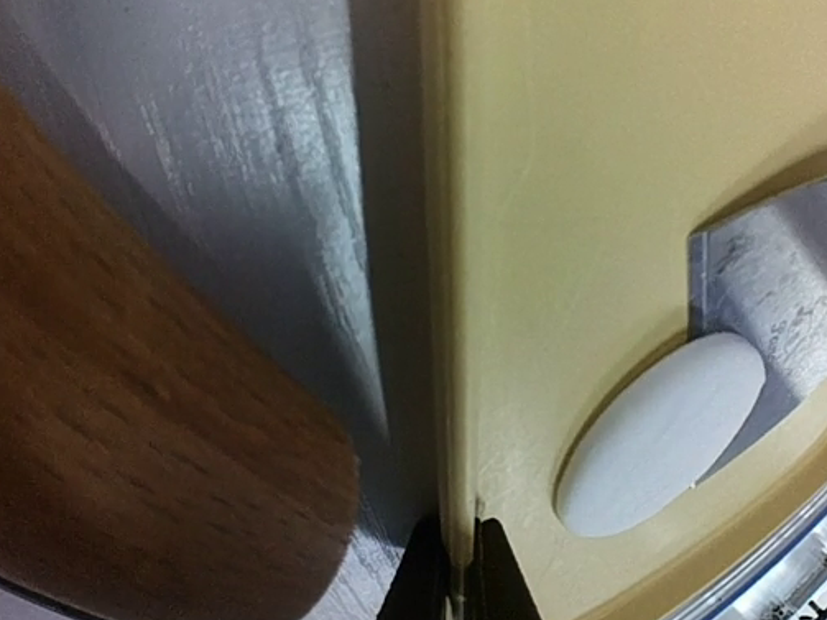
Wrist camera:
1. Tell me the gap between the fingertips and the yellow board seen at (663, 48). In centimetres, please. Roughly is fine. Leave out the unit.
9
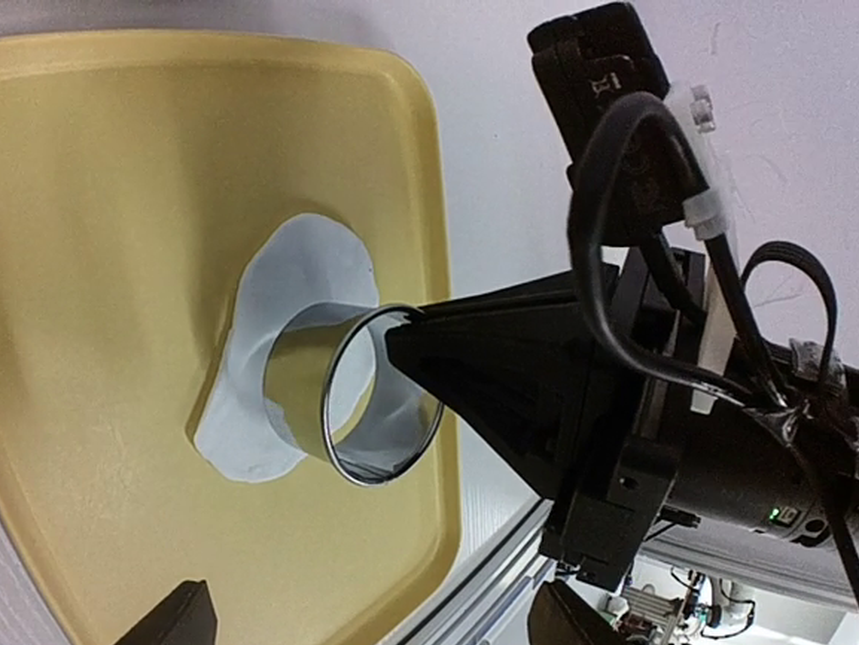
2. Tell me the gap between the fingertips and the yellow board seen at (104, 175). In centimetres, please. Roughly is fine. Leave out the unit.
14
